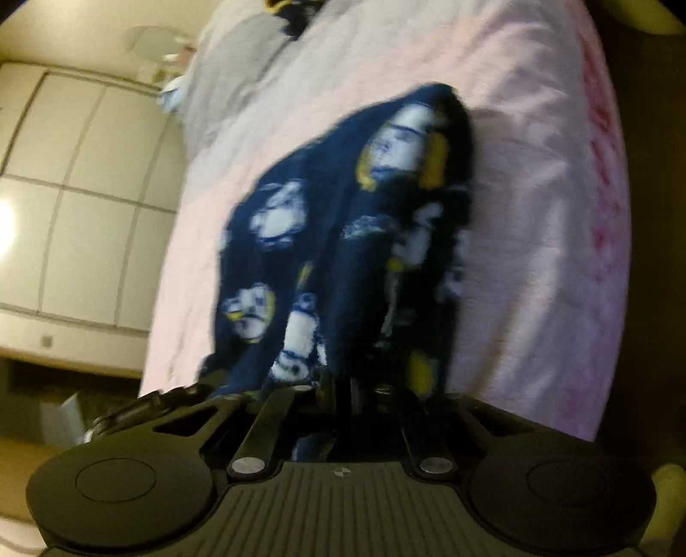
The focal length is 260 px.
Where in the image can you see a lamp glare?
(4,226)

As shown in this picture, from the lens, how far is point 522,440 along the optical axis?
5.5cm

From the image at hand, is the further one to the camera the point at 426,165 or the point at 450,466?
the point at 426,165

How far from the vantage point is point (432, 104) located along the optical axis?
0.118m

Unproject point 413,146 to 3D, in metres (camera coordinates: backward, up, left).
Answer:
(-0.119, 0.069, -0.040)

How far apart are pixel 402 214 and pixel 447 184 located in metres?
0.038

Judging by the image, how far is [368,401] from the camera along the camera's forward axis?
0.302 ft

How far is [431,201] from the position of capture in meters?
0.128

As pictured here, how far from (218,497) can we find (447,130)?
0.597 feet

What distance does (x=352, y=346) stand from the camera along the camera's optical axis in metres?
0.121

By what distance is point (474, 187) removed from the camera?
14.2 centimetres

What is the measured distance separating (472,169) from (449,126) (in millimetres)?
31

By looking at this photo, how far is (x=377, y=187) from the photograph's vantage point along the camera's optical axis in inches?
4.82

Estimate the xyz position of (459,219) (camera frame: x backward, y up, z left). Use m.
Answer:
(-0.136, 0.036, -0.069)

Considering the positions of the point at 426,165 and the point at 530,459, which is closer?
the point at 530,459

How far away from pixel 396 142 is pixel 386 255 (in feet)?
0.195

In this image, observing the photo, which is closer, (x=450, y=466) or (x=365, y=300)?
(x=450, y=466)

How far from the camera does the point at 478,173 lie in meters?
0.140
